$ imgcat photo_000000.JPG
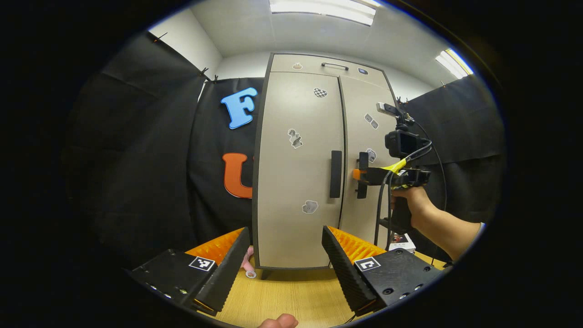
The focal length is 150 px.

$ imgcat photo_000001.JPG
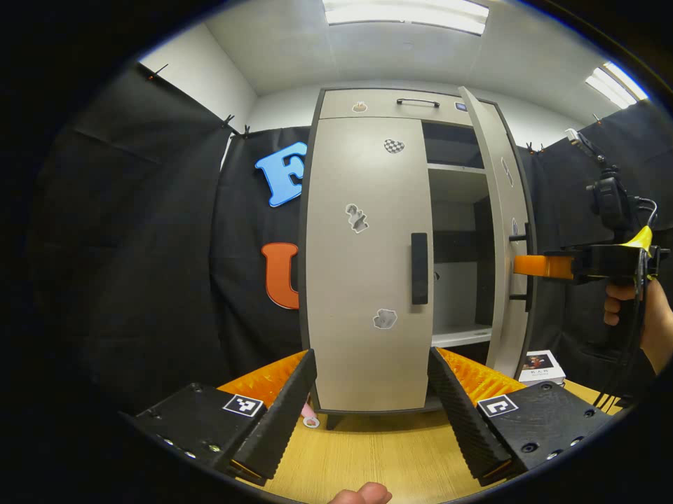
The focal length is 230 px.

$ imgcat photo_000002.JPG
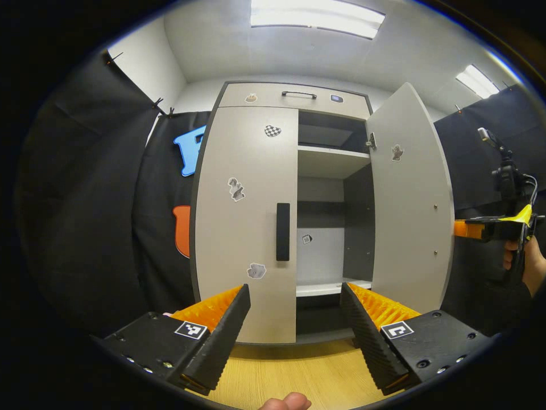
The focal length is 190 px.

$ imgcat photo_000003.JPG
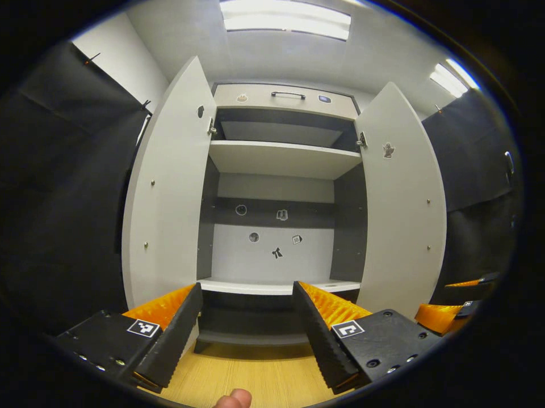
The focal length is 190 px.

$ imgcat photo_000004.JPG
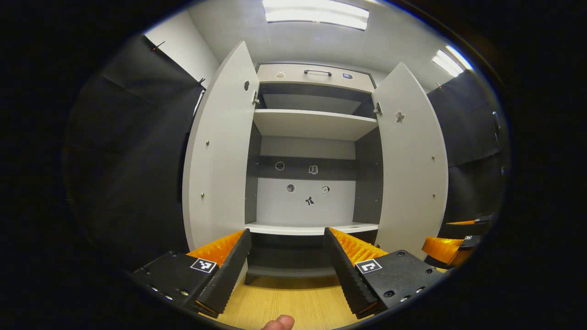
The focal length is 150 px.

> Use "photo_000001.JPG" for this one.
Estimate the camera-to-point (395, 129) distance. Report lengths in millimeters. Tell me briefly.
That's 419 millimeters.
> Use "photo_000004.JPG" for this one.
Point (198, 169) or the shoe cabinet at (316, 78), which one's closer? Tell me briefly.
Closer: point (198, 169)
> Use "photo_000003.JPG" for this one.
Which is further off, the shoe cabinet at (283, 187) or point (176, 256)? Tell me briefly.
Looks like the shoe cabinet at (283, 187).
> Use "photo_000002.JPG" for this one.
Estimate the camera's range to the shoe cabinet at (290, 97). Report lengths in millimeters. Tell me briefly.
That's 472 millimeters.
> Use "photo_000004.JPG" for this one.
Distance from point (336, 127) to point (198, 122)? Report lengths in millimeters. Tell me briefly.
About 461 millimeters, straight-line.
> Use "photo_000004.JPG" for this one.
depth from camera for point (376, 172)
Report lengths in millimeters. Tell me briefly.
Approximately 458 millimeters.
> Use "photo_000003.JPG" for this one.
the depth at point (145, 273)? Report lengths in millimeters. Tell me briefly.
About 173 millimeters from the camera.
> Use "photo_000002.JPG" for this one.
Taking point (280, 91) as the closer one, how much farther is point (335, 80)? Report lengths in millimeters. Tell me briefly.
Looks like 799 millimeters.
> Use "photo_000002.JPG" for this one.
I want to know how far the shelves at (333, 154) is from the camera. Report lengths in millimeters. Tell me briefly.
Around 446 millimeters.
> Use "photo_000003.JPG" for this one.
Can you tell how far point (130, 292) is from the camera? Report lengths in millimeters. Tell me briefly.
About 135 millimeters from the camera.
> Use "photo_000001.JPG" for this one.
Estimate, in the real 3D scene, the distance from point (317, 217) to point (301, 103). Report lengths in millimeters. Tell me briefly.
Close to 1036 millimeters.
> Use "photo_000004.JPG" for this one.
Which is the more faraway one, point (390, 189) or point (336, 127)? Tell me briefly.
Point (336, 127), by depth.
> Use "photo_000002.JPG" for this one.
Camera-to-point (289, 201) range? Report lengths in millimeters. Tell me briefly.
It's 418 millimeters away.
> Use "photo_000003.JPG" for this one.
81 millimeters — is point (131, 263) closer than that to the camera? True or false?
false
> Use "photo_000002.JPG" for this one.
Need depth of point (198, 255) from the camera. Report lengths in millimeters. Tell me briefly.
I'd say 393 millimeters.
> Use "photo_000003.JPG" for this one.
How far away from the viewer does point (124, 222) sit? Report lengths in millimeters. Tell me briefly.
I'd estimate 152 millimeters.
